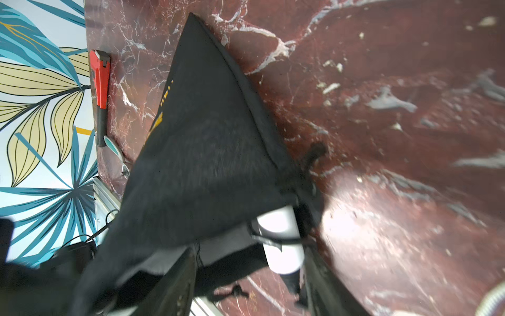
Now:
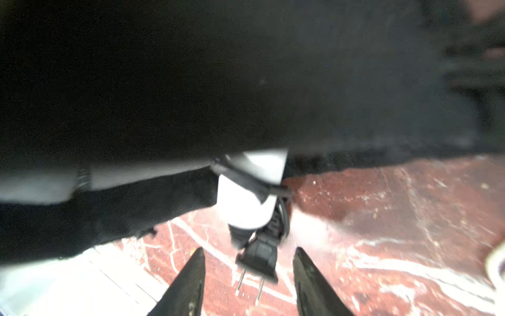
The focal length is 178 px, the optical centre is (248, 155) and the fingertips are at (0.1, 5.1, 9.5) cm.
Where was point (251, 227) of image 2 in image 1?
[291, 271]
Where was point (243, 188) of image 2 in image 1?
[274, 246]
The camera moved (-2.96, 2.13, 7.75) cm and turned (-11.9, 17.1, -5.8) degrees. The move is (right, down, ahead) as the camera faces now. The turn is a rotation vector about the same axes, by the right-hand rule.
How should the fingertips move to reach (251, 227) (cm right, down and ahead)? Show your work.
Same point in image 1: (291, 271)
Lens distortion: small, but non-square pixels can throw off triangulation
Estimated depth ≈ 9.7 cm
Right of the camera ≈ 0.2 cm
Down from the camera ≈ 3.7 cm
Offset = (right, down, depth) - fingertips = (0.2, 3.7, 9.7) - (0.1, 5.1, 9.5) = (0.1, -1.4, 0.2) cm
Would closing now pinch that exact spot? maybe
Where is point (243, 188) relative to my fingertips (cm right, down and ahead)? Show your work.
Same point in image 1: (274, 246)
Lens distortion: small
Without the rotation = (274, 246) rotated by (11.9, -17.1, 5.8) degrees = (214, 203)
Disparity in x = 214 - 243 = -29 px
Pixels from centre = 214 - 248 = -34 px
Depth = (focal length · move right - pixels from centre · move ahead) / disparity = (178 · (-2.96) - (-34) · 7.75) / (-29) = (-526.88 - (-263.5)) / (-29) = -263.38 / (-29) = 9.1 cm
Right of the camera = (x - centre x) · depth / focal length = (243 - 248) · 9.1 / 178 = -0.3 cm
Down from the camera = (y - centre y) · depth / focal length = (188 - 155) · 9.1 / 178 = 1.7 cm
Offset = (right, down, depth) - fingertips = (-0.3, 1.7, 9.1) - (0.1, 5.1, 9.5) = (-0.4, -3.4, -0.4) cm
Would closing now pinch that exact spot? no
